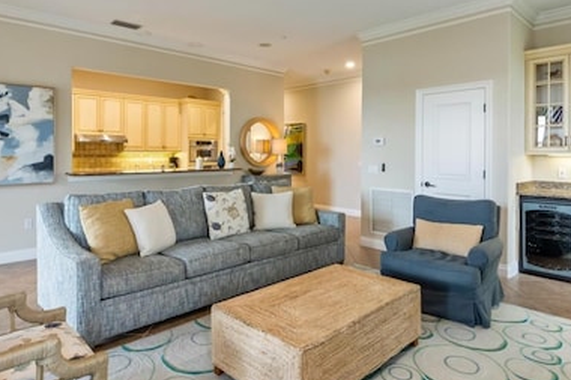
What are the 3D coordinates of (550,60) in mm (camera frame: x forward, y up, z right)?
(4299, 1407, 2869)

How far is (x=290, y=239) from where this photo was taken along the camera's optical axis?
12.8ft

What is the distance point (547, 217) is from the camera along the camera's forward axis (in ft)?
13.8

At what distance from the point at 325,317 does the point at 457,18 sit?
12.6 feet

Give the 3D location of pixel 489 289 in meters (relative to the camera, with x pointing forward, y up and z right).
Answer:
(3.16, -0.76, 1.57)

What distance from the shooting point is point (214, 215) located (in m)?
3.79

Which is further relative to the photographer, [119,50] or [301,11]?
[119,50]

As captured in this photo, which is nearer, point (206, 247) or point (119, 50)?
point (206, 247)

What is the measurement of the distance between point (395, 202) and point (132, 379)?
380 cm

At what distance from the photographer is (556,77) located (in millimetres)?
4301

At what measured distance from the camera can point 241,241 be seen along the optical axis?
3.65m

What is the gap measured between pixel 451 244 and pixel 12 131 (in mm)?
4839

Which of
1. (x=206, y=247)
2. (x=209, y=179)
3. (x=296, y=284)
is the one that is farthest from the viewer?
(x=209, y=179)

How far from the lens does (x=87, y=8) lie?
446 cm

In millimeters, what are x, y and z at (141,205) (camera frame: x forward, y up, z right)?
(3483, -122, -1241)

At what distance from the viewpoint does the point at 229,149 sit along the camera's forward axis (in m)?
6.68

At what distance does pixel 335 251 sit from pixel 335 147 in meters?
4.48

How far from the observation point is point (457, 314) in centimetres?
308

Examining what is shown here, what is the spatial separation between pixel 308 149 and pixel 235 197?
532 cm

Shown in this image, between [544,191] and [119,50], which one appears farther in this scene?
[119,50]

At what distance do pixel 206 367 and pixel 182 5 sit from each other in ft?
12.0

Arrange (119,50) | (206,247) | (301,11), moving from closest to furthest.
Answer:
1. (206,247)
2. (301,11)
3. (119,50)

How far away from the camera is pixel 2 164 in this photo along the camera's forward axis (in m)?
4.56
